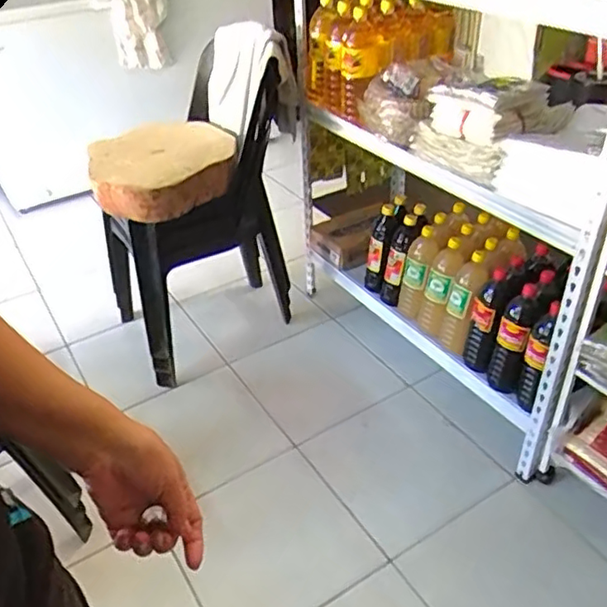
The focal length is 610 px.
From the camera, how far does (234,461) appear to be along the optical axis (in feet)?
5.279

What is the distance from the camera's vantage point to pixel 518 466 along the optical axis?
1471mm

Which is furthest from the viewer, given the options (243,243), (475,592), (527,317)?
(243,243)

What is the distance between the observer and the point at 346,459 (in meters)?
1.734

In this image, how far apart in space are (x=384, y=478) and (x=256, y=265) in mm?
792

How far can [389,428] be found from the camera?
167.8 cm

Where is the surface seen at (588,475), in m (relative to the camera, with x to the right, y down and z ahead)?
(0.605, 0.364, 1.293)

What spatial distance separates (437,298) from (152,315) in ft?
2.424

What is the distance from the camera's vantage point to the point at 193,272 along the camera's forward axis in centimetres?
205.0

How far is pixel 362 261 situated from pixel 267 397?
1.691 ft

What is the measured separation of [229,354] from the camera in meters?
2.039

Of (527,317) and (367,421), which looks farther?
(367,421)

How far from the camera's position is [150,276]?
61.71 inches

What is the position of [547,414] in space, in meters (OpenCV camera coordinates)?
(0.541, 0.247, 1.354)

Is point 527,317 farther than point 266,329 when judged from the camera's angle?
No

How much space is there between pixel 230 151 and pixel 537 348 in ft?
2.949

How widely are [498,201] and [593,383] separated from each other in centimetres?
40.9

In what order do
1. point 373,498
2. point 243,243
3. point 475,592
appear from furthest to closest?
point 243,243 > point 373,498 > point 475,592

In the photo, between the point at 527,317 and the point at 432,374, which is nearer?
the point at 527,317

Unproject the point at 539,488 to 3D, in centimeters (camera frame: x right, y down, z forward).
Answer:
(56.0, 43.8, 144.4)

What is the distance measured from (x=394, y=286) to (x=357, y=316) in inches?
8.07

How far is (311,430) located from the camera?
5.861 ft

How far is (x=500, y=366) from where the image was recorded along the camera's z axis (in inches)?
55.76
